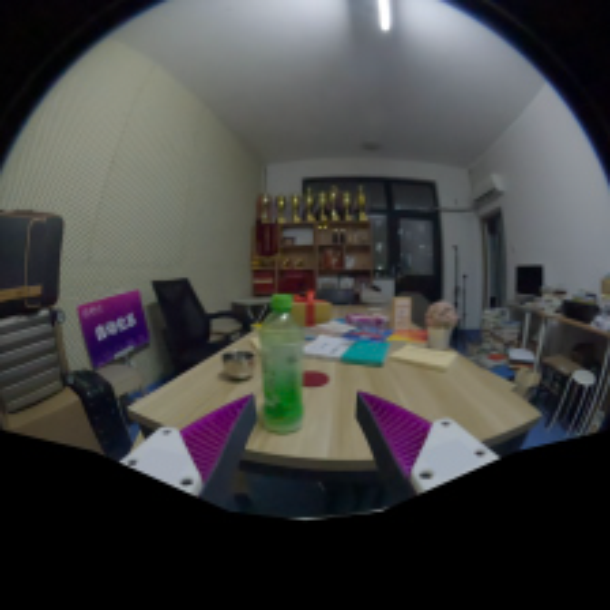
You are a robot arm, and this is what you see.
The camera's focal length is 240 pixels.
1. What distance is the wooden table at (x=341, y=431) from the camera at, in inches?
13.5
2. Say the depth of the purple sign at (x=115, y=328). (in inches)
47.4
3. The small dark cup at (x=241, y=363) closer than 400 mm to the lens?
No.
